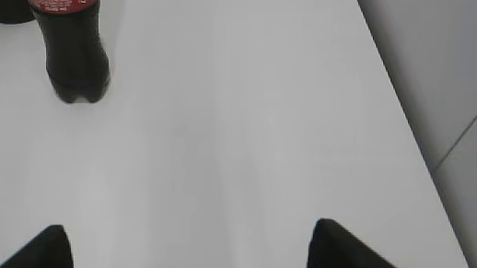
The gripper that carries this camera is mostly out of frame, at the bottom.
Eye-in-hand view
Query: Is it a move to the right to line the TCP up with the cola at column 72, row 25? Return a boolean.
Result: False
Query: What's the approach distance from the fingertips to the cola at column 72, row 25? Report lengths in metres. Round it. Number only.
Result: 0.30
